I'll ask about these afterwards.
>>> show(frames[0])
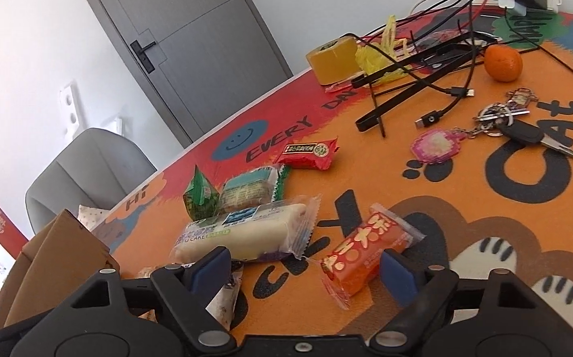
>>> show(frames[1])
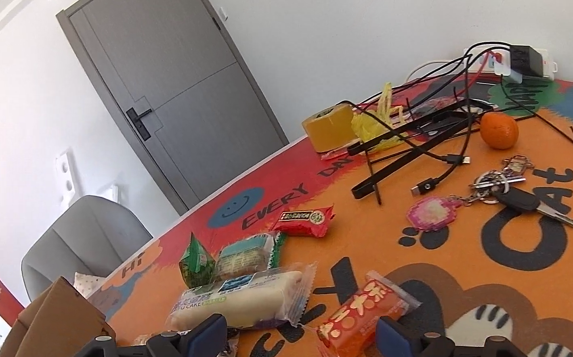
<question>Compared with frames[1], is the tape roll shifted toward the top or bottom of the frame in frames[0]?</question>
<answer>top</answer>
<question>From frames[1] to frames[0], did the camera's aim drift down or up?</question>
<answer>down</answer>
